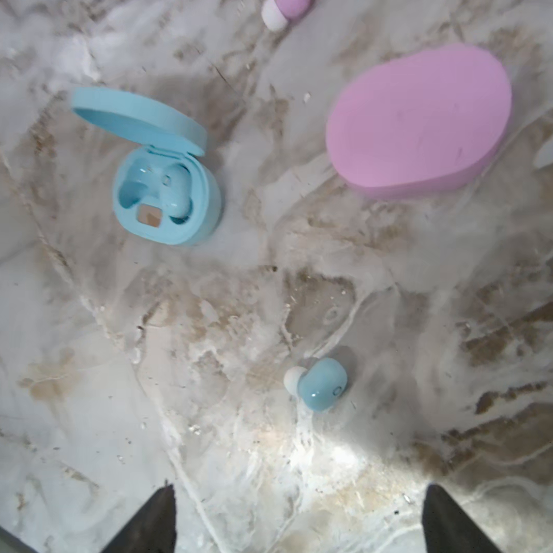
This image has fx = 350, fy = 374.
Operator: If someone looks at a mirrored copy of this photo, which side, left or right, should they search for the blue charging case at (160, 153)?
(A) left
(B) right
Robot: (B)
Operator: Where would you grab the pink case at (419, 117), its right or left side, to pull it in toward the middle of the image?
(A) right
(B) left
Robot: (B)
